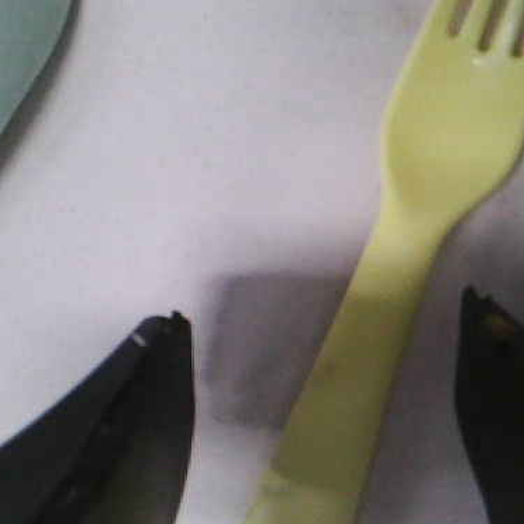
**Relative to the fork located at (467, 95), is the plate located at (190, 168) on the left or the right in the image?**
left

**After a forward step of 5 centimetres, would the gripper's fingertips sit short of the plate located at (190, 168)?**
no

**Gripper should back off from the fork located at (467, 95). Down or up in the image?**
down

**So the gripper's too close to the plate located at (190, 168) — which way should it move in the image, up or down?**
down

